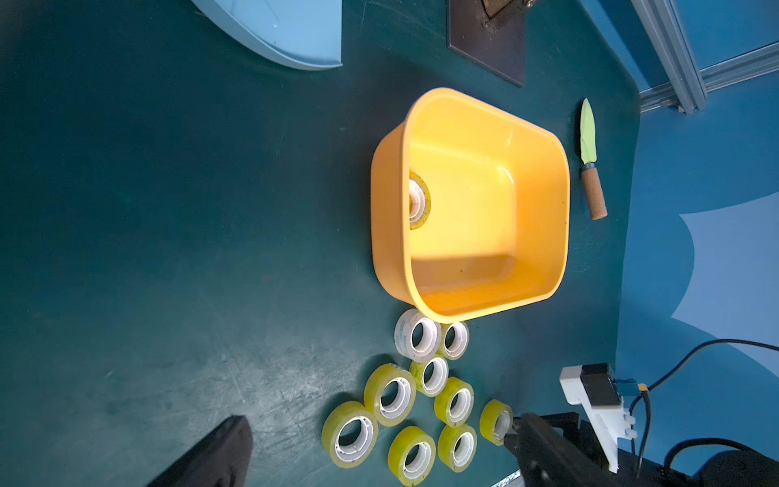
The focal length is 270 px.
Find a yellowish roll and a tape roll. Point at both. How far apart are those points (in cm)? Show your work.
Yellowish roll: pixel (390, 413), depth ≈ 24.7 cm
Tape roll: pixel (347, 455), depth ≈ 22.3 cm
Gap in the image plane ≈ 4.1 cm
Depth gap = 24.7 − 22.3 = 2.4 cm
Straight-line distance = √(gap in the image plane² + depth gap²) = √(4.1² + 2.4²) = 4.8 cm
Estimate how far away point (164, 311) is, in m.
0.163
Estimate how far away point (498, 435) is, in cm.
34.5
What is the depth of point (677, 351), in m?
0.579
